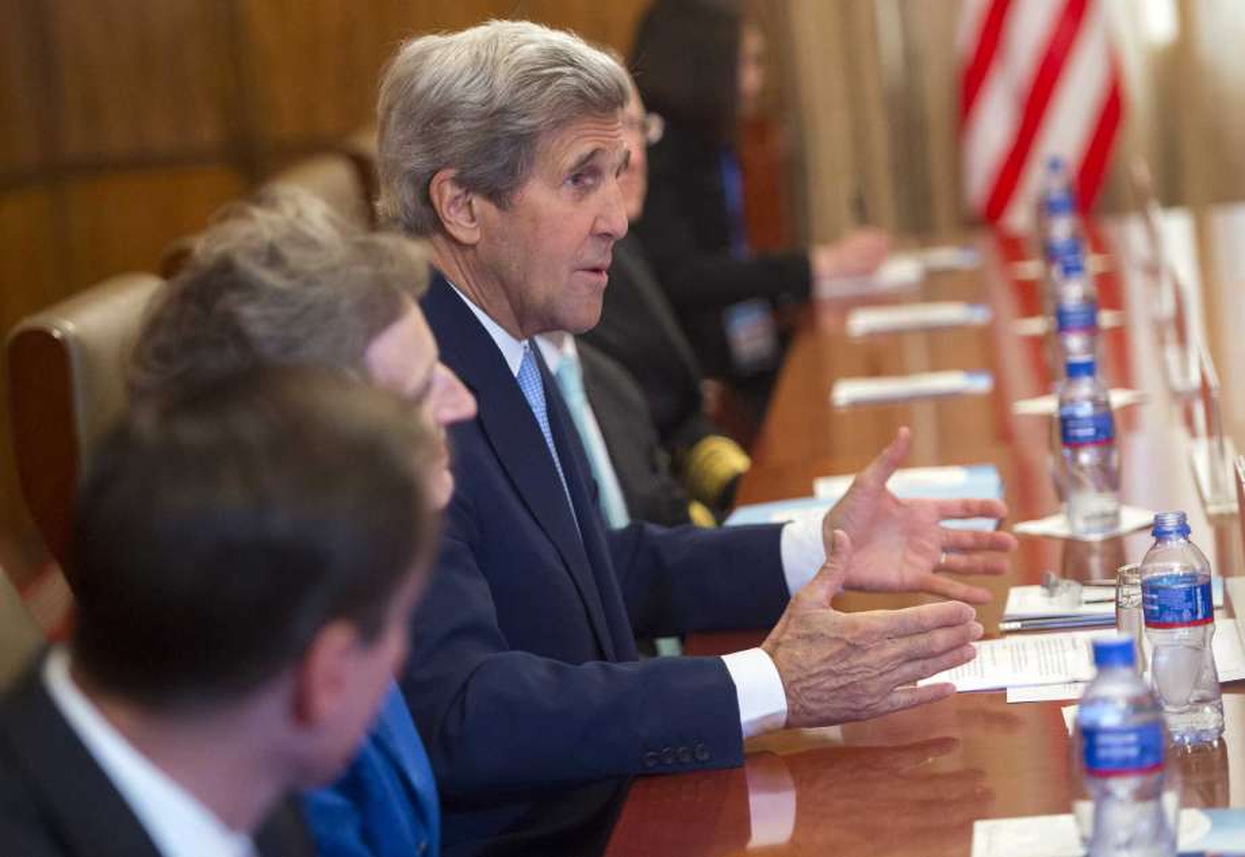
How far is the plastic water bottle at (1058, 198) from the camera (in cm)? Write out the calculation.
Opposite edges: (1049, 156), (1061, 242)
Physical size ≈ 26.8 cm
Apparent size = sqrt((1061 - 1049)^2 + (242 - 156)^2) = 87 px
Focal length ≈ 1920 px
Depth = focal length * physical size / apparent size = 1920 * 26.8 / 87 = 591.4 cm
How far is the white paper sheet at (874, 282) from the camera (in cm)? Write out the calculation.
Opposite edges: (819, 299), (921, 265)
Physical size ≈ 33.2 cm
Apparent size = sqrt((921 - 819)^2 + (299 - 265)^2) = 108 px
Depth = focal length * physical size / apparent size = 1920 * 33.2 / 108 = 590.2 cm
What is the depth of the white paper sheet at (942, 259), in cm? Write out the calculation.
Opposite edges: (915, 259), (980, 255)
Physical size ≈ 21.1 cm
Apparent size = sqrt((980 - 915)^2 + (259 - 255)^2) = 65 px
Depth = focal length * physical size / apparent size = 1920 * 21.1 / 65 = 623.3 cm
